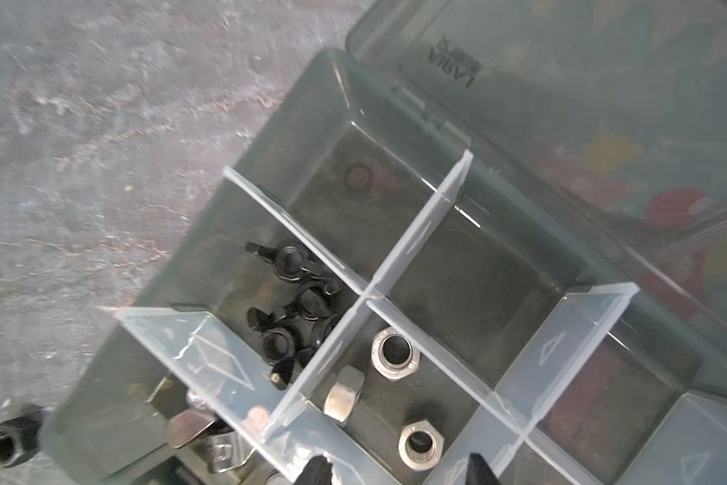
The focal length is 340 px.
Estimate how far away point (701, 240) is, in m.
0.171
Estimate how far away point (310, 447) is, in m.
0.144
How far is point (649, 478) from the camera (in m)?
0.153
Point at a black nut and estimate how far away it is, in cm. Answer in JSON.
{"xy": [10, 442], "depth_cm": 18.5}
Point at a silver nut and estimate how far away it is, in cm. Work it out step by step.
Pixel: (394, 354)
Opposite edges: (374, 338), (412, 373)
Apparent span = sqrt((412 - 374)**2 + (373 - 338)**2) = 52 px
Actual span ~ 2.5 cm
Distance = focal length * actual span / apparent span = 340 * 2.5 / 52 = 16.3 cm
